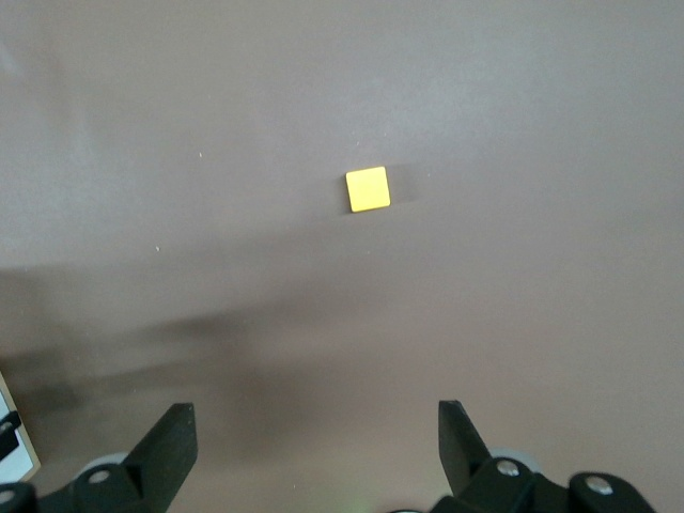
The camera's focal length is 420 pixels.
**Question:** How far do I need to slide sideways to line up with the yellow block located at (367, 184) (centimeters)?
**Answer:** Seen from the wrist camera, the yellow block located at (367, 184) is offset from the fingertips by 4.3 cm to the right.

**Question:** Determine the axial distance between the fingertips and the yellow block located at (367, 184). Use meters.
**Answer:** The remaining forward travel before the fingers are even with the yellow block located at (367, 184) is 0.379 m.

